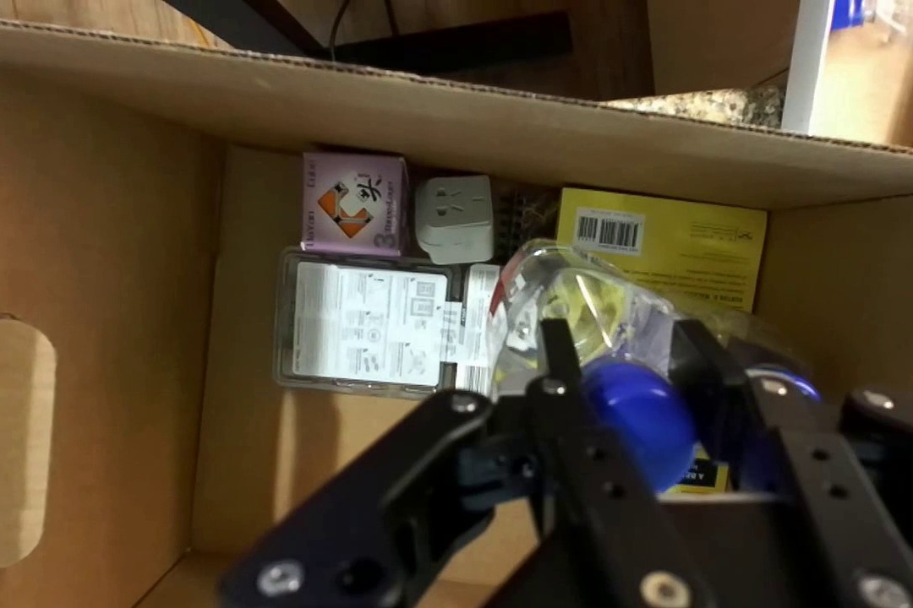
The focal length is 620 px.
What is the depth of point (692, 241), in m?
0.414
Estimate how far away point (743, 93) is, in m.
0.452
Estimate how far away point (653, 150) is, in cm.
25.3
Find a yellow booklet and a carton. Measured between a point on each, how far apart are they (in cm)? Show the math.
Yellow booklet: at (683, 246), depth ≈ 41.5 cm
Carton: at (150, 450), depth ≈ 39.2 cm
Difference across the image ≈ 36.8 cm
Depth difference = 41.5 - 39.2 = 2.3 cm
Total distance = √(difference across the image² + depth difference²) = √(36.8² + 2.3²) = 36.9 cm
